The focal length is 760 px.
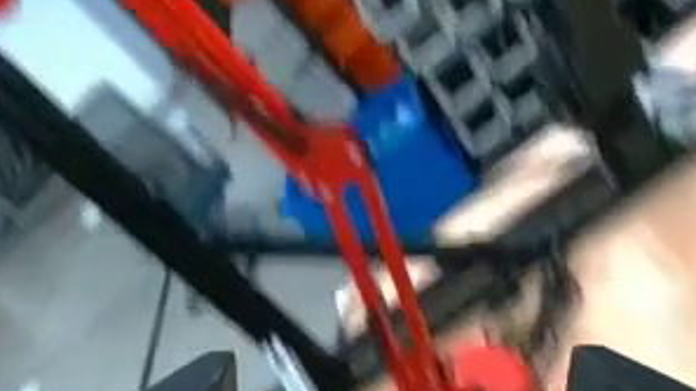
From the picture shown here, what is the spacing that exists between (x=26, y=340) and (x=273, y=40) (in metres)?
3.207

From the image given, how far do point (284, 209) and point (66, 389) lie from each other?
2.037 m

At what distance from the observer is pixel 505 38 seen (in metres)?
2.285

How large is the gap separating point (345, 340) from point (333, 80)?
2119mm

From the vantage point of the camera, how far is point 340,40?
2725 millimetres

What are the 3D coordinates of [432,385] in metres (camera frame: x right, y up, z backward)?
(0.065, -0.146, -0.577)

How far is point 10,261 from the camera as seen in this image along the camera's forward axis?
570.5 cm

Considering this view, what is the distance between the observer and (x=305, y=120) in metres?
0.450

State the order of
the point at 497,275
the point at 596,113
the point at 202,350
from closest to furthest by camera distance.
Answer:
the point at 596,113
the point at 497,275
the point at 202,350

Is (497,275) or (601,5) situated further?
(497,275)

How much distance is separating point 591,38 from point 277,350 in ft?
1.261

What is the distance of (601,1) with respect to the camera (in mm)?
558

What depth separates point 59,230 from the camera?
5.633 metres

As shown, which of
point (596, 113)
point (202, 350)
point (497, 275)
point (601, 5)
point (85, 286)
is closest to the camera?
point (601, 5)

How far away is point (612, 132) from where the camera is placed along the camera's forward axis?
2.174ft

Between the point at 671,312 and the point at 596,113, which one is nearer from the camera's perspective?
the point at 671,312

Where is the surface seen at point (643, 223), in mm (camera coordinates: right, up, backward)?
(253, -25, -657)

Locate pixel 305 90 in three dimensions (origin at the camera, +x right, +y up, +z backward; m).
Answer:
(-0.160, 0.390, -2.873)

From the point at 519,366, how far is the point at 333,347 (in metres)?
0.247

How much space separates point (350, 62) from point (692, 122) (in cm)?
215.0

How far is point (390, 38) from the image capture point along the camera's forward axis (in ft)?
7.584

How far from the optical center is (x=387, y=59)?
2.716m

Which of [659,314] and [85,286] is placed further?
[85,286]
